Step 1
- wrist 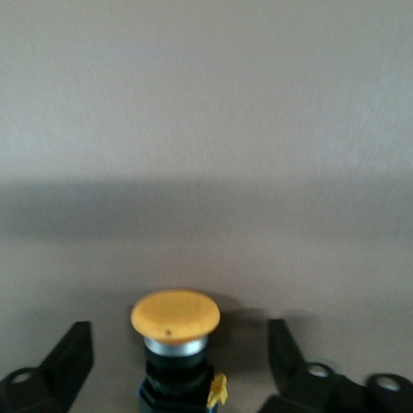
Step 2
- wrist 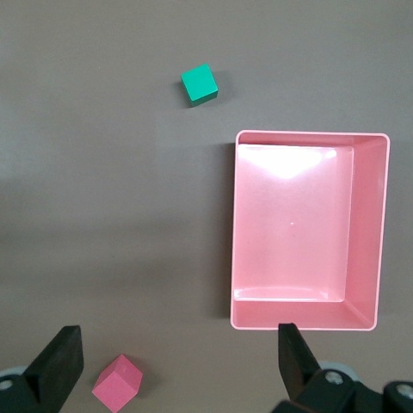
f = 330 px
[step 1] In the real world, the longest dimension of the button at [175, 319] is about 3.9 cm.
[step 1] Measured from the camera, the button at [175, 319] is 14.3 cm away.
